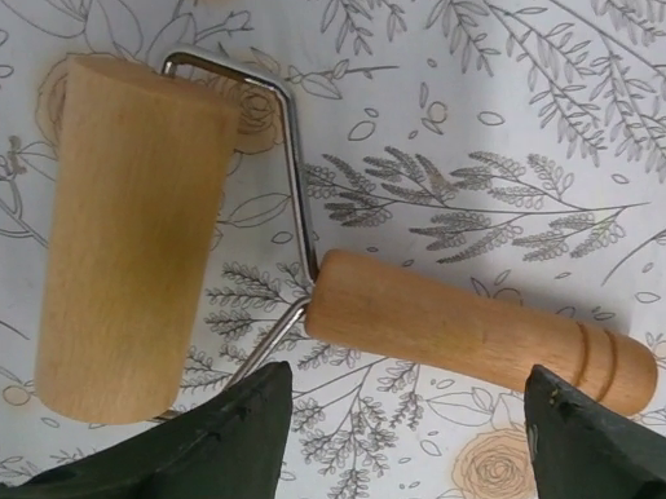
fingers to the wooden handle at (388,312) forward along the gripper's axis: 0.02 metres.
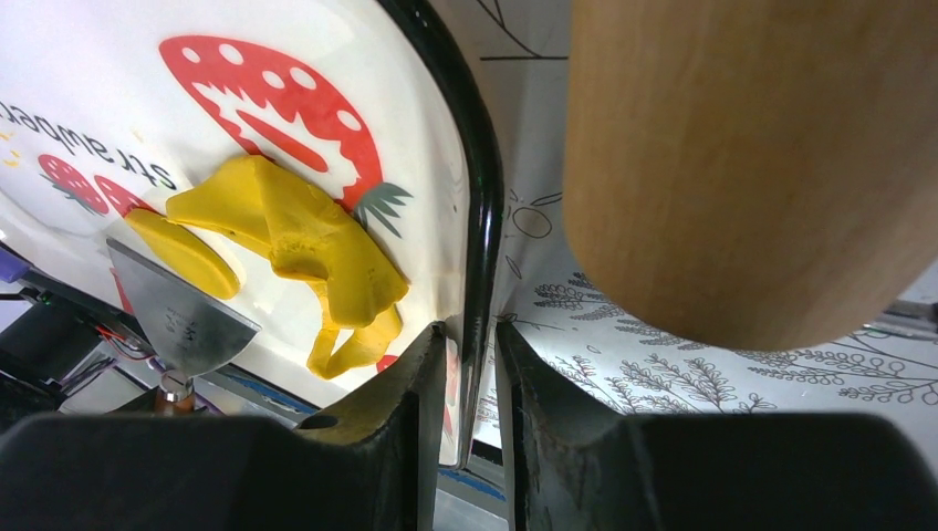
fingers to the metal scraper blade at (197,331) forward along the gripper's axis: 0.07 metres.
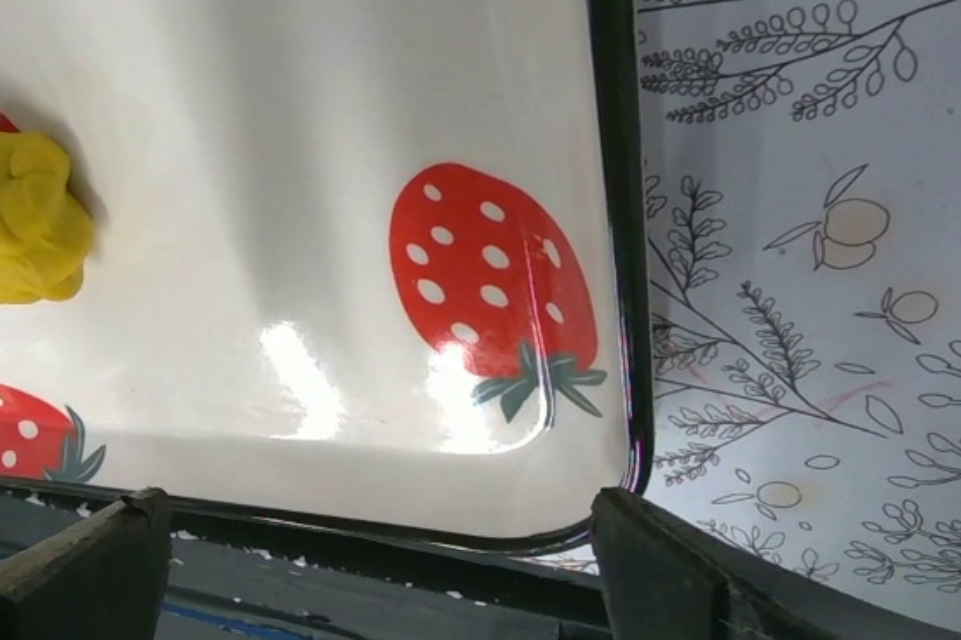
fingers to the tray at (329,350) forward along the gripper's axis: 0.05 metres.
